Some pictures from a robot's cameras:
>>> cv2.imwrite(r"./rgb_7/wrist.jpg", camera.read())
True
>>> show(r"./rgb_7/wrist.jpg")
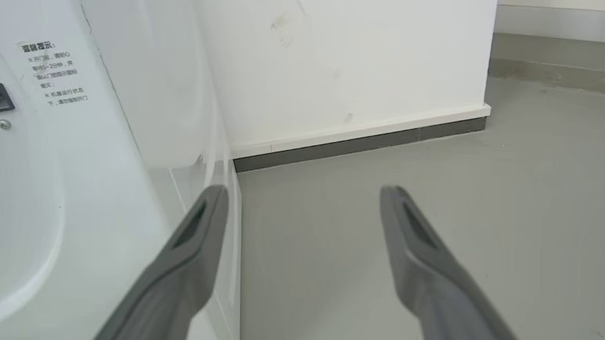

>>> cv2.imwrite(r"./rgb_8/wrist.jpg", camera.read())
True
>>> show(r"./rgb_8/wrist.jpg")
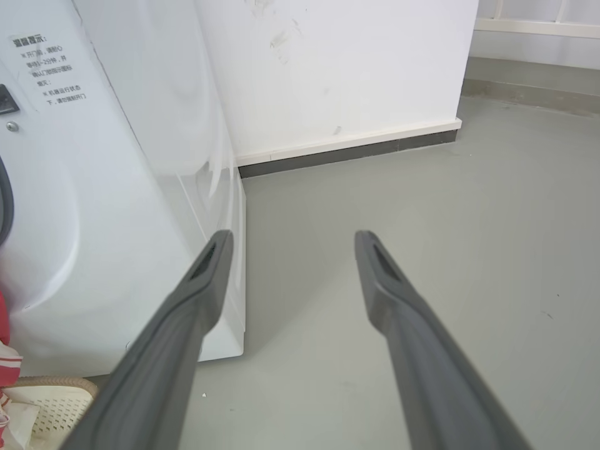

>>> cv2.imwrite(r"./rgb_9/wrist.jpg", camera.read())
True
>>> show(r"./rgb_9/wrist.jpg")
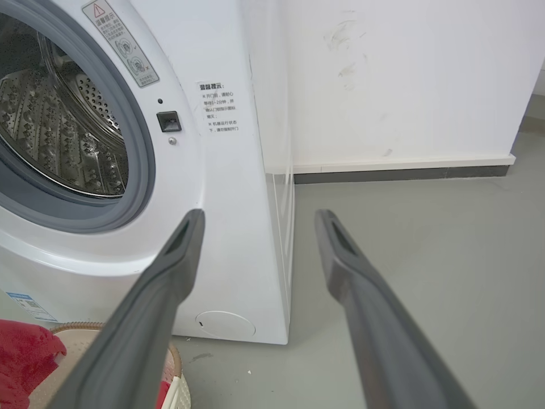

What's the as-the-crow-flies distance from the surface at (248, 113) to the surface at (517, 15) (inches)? Approximately 31.7 inches.
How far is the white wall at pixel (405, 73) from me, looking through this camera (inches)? Approximately 30.5 inches.
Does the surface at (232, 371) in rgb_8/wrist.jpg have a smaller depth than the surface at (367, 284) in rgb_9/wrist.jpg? Nope.
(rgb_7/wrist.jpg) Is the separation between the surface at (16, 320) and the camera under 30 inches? Yep.
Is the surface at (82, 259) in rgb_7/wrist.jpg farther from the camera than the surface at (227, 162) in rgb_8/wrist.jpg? Nope.
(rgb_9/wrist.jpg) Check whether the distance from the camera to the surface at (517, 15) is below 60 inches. Yep.
